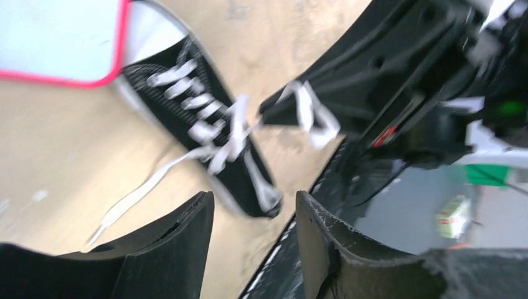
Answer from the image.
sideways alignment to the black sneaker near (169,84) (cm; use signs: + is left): 8
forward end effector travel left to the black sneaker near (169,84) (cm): 12
